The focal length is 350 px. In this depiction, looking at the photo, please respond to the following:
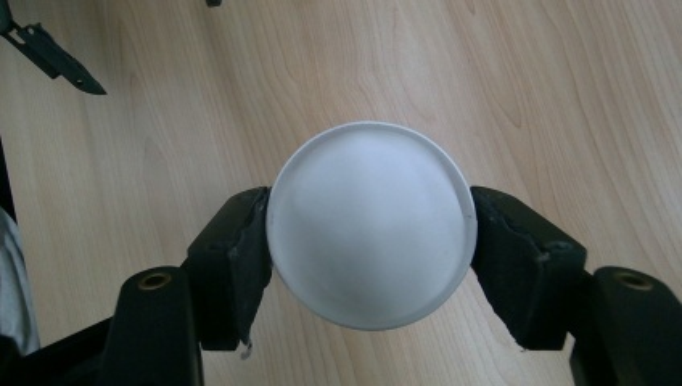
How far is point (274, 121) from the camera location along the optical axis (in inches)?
11.09

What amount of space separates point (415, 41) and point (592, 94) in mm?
141

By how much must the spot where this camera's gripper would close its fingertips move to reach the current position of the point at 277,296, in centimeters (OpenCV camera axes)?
(-5.7, 7.3, 15.6)

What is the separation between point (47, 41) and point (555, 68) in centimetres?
32.5

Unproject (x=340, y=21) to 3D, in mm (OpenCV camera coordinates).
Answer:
(0, -140, 286)

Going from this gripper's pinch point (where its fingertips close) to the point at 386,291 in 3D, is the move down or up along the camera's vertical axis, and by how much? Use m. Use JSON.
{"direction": "down", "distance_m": 0.018}

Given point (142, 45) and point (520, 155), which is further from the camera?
point (142, 45)

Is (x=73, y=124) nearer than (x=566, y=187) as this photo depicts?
No

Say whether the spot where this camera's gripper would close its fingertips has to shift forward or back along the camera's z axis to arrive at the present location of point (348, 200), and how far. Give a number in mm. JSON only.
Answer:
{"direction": "back", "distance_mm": 24}

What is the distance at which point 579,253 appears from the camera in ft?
0.213

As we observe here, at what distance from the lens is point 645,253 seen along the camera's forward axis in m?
0.252

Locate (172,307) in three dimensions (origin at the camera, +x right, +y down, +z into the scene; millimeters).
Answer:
(-28, 19, 59)

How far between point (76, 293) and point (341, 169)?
0.300 m

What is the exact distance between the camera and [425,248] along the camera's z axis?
0.087m

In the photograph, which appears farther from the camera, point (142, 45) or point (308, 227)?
point (142, 45)

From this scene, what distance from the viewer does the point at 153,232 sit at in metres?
0.280

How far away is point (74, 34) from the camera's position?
0.302 m

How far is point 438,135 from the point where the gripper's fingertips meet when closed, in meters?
0.179

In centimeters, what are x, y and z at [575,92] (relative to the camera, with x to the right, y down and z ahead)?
(18.1, -7.7, 26.7)

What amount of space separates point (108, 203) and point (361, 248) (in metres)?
0.278

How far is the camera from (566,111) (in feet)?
0.872

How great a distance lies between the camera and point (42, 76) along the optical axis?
300 mm

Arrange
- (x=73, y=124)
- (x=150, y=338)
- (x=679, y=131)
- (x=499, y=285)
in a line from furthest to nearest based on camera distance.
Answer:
(x=73, y=124) > (x=679, y=131) > (x=499, y=285) > (x=150, y=338)

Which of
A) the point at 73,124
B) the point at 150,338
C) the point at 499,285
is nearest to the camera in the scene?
the point at 150,338

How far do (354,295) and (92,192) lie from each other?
0.954ft

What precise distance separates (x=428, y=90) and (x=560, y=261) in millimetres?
231

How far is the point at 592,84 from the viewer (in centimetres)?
26.7
